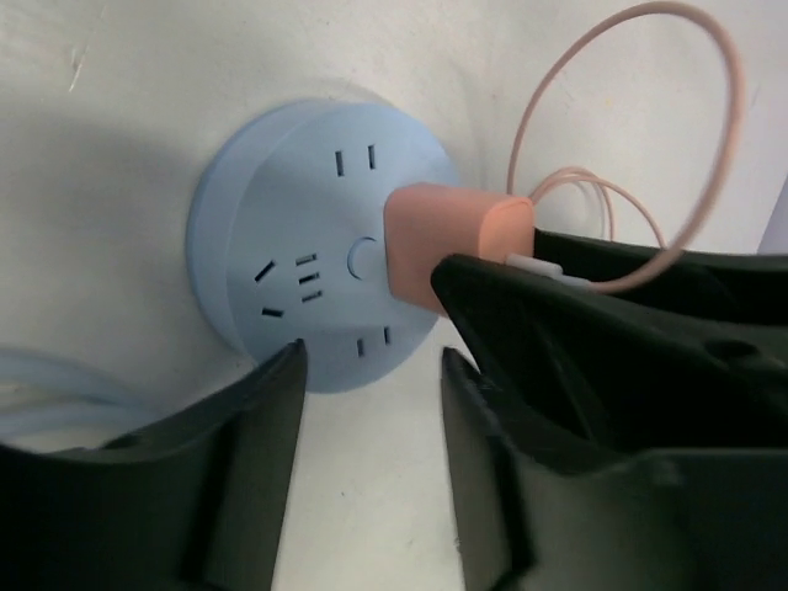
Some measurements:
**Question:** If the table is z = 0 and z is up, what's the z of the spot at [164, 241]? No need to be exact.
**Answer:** It's 0cm up.

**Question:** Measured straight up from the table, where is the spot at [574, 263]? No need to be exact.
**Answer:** Its height is 8cm.

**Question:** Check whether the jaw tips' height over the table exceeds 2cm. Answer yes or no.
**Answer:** yes

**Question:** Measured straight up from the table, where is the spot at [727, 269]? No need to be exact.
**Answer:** It's 12cm up.

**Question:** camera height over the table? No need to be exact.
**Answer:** It's 16cm up.

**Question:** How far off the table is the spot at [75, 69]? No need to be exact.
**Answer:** Its height is 0cm.

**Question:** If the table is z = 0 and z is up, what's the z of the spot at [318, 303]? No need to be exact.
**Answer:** It's 3cm up.

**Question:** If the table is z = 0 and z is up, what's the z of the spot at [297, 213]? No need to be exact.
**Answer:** It's 3cm up.

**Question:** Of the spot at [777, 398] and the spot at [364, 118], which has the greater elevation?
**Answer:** It's the spot at [777, 398].

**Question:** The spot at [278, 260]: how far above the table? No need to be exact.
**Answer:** Its height is 3cm.

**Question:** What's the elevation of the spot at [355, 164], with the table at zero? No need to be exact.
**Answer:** It's 3cm up.

